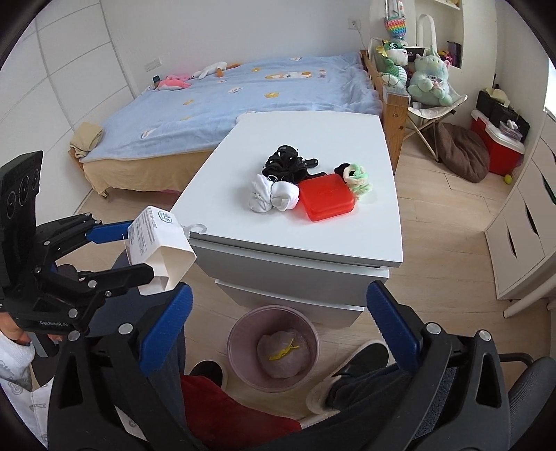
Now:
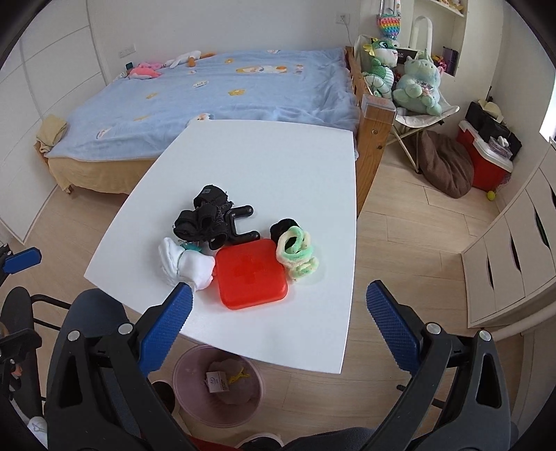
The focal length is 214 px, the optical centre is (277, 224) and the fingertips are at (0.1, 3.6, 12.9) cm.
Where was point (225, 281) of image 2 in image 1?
[310, 198]
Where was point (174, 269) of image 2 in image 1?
[268, 193]
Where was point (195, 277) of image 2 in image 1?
[289, 193]
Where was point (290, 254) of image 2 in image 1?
[354, 176]
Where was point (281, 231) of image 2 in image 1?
[344, 168]
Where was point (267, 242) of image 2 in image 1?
[334, 175]
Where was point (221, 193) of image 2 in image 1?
[293, 150]
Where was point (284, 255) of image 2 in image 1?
[350, 177]
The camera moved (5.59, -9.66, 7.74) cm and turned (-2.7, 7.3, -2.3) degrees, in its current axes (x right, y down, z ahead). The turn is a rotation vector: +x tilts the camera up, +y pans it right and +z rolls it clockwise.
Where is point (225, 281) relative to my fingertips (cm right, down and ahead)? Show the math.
Same point in image 1: (310, 198)
Lens distortion: small
Corrected for the turn = (310, 198) rotated by (2.7, -7.3, 2.3) degrees = (284, 189)
Parallax in y = 189 - 281 = -92 px
Pixels from centre = 189 - 224 = -35 px
Depth = (focal length * move down - pixels from centre * move ahead) / parallax = (214 * (-9.66) - (-35) * 7.74) / (-92) = (-2067.24 - (-270.9)) / (-92) = -1796.34 / (-92) = 19.5 cm
Right of the camera ~ -5.0 cm
Down from the camera ~ 5.4 cm
From the fingertips = (right, down, depth) - fingertips = (-5.0, 5.4, 19.5) - (0.1, 3.6, 12.9) = (-5.1, 1.8, 6.6) cm
Between the fingers? no
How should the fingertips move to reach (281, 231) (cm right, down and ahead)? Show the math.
Same point in image 1: (344, 168)
Lens distortion: small
Corrected for the turn = (344, 168) rotated by (2.7, -7.3, 2.3) degrees = (318, 161)
Parallax in y = 161 - 231 = -70 px
Pixels from centre = 161 - 224 = -63 px
Depth = (focal length * move down - pixels from centre * move ahead) / parallax = (214 * (-9.66) - (-63) * 7.74) / (-70) = (-2067.24 - (-487.62)) / (-70) = -1579.62 / (-70) = 22.6 cm
Right of the camera = (x - centre x) * depth / focal length = (281 - 277) * 22.6 / 214 = 0.4 cm
Down from the camera = (y - centre y) * depth / focal length = (231 - 224) * 22.6 / 214 = 0.7 cm
From the fingertips = (right, down, depth) - fingertips = (0.4, 0.7, 22.6) - (0.1, 3.6, 12.9) = (0.3, -2.9, 9.7) cm
Between the fingers? no
